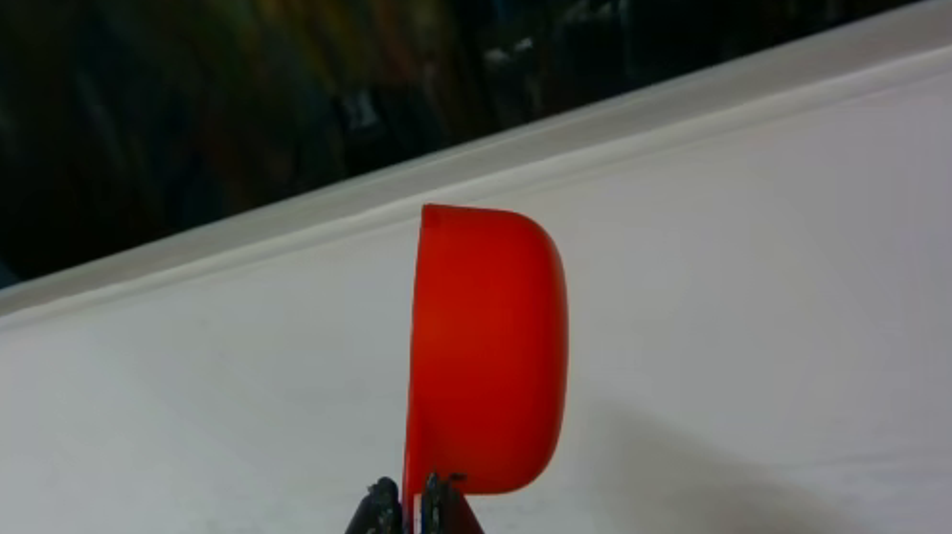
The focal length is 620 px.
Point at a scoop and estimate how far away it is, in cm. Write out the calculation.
Location: (489, 326)
Endpoints: (480, 493), (497, 212)
Apparent span = √((497 - 480)² + (493 - 212)²) = 282 px
True span ≈ 5.1 cm
Distance from the camera = focal length · true span / apparent span = 620 · 5.1 / 282 = 11.2 cm
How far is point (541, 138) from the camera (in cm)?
36.5
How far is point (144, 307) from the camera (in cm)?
45.9
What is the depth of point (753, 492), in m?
0.385
